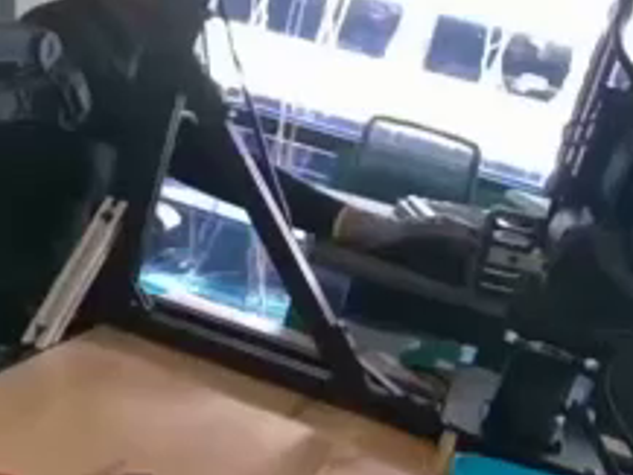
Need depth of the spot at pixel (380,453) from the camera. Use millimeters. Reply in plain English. The camera is separated from the spot at pixel (380,453) by 695 mm.
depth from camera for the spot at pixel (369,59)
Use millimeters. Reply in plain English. The depth at the spot at pixel (369,59) is 3272 mm.
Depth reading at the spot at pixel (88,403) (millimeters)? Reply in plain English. From the viewpoint of this photo, the spot at pixel (88,403) is 629 mm away.
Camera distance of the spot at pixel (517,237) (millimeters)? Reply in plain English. Seen from the camera, the spot at pixel (517,237) lies at a depth of 619 mm.
